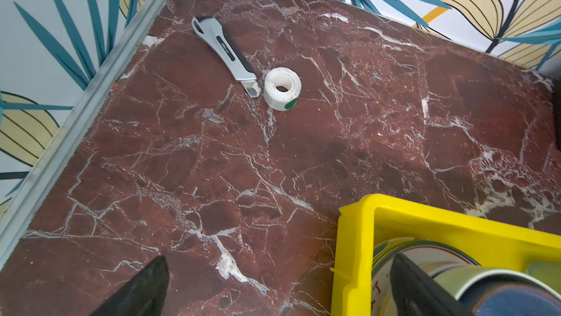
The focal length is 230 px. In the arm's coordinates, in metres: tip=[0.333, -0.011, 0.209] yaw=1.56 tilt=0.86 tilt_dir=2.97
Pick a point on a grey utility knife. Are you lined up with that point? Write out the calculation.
Grey utility knife: at (207, 27)
Where the gripper would land, going straight down: (248, 245)
Offset right in the image ≈ -0.077 m
Offset up in the image ≈ 0.292 m
Image right, in the arm's axes = (cos(yaw), sin(yaw)) = (cos(1.56), sin(1.56)) = (0.011, 1.000)
Image up, in the arm's axes = (-sin(yaw), cos(yaw)) = (-1.000, 0.011)
Move = offset right * image right + offset up * image up = -0.077 * (0.011, 1.000) + 0.292 * (-1.000, 0.011) = (-0.293, -0.074) m
Goal = tip + move = (0.333, -0.011) + (-0.293, -0.074) = (0.040, -0.085) m
Length of the move = sqrt((-0.293)^2 + (-0.074)^2) = 0.302 m
Lined up (within 0.02 m)? 0.302 >= 0.02, so no
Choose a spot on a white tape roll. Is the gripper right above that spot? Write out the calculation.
White tape roll: at (283, 84)
Where the gripper would land, going straight down: (248, 245)
Offset right in the image ≈ 0.043 m
Offset up in the image ≈ 0.206 m
Image right, in the arm's axes = (cos(yaw), sin(yaw)) = (cos(1.56), sin(1.56)) = (0.011, 1.000)
Image up, in the arm's axes = (-sin(yaw), cos(yaw)) = (-1.000, 0.011)
Move = offset right * image right + offset up * image up = 0.043 * (0.011, 1.000) + 0.206 * (-1.000, 0.011) = (-0.206, 0.045) m
Goal = tip + move = (0.333, -0.011) + (-0.206, 0.045) = (0.127, 0.034) m
Length of the move = sqrt((-0.206)^2 + 0.045^2) = 0.211 m
Lined up (within 0.02 m)? 0.211 >= 0.02, so no
